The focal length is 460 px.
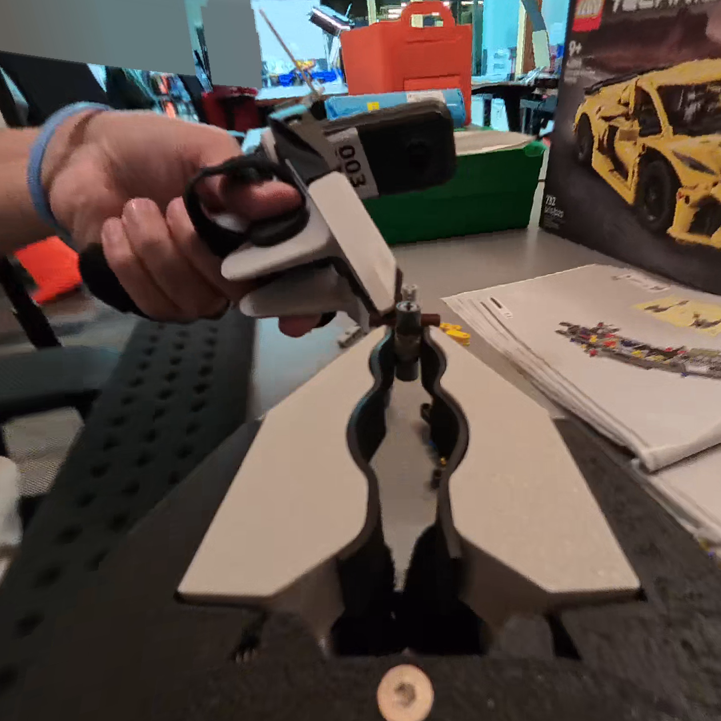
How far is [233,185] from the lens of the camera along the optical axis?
0.198 meters

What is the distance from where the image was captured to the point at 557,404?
1.001ft

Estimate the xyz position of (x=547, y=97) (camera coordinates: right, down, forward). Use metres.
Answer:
(1.249, -1.736, 2.975)

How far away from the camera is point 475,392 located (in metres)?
0.101

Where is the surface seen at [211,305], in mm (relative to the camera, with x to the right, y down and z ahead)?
(-70, -26, 233)

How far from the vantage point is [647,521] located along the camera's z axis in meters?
0.067

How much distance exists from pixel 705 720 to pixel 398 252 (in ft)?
1.849

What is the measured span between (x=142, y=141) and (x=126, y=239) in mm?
47

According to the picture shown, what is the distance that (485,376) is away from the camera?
0.349 feet

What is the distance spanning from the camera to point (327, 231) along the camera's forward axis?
17.0 cm

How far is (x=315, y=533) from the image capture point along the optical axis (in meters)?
0.072

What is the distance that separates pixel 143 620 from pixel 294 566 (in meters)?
0.020

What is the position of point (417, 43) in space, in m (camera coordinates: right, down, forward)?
(0.171, -0.885, 1.309)

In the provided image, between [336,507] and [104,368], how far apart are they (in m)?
0.443

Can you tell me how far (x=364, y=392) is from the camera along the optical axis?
103 mm

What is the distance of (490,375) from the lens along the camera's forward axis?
0.348 ft
